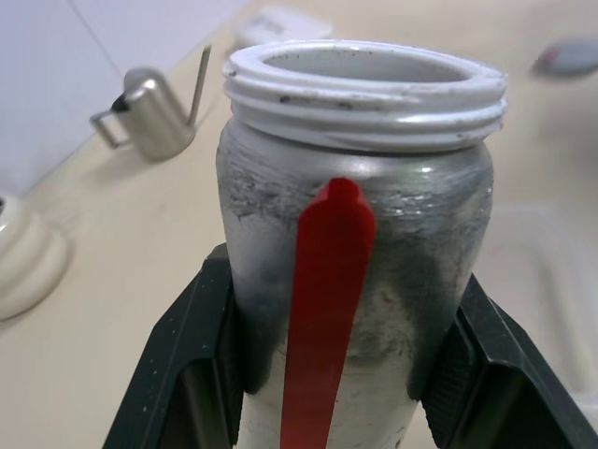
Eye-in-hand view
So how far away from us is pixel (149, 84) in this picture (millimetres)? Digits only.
408
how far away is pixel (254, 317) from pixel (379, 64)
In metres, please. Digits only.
0.054
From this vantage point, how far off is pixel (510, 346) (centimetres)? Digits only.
6.0
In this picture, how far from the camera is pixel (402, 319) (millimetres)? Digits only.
58
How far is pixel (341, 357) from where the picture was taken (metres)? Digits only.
0.060
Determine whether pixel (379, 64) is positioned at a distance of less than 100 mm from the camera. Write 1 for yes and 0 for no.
1
